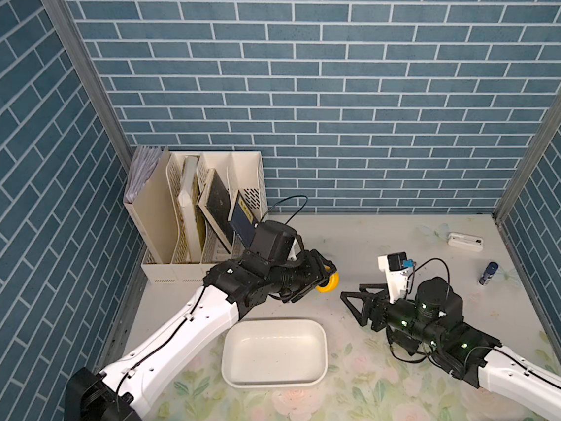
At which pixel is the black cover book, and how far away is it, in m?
(214, 204), 1.009 m
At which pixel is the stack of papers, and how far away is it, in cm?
(146, 159), 94.4 cm
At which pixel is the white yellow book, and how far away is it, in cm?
(191, 200), 89.8 cm
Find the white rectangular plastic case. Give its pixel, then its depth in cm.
(470, 242), 113.8 cm
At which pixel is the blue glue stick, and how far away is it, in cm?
(492, 266), 99.2 cm
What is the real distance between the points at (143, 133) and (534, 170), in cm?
115.7
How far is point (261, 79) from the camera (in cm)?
91.4
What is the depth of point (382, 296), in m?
0.675
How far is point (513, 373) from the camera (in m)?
0.528
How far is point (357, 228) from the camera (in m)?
1.206
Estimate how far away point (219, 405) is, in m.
0.843
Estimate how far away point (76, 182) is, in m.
0.858
